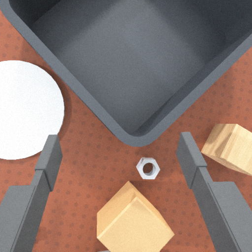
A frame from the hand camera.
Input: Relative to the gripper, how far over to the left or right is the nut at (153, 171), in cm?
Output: 3.6 centimetres to the right.
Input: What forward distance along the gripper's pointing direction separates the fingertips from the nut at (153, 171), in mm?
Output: 19 millimetres.
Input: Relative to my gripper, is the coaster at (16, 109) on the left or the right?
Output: Left.
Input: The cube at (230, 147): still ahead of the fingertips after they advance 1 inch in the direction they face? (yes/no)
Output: No.
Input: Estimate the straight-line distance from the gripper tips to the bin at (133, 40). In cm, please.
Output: 11.4 centimetres.
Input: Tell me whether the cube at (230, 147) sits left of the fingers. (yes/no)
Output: No.
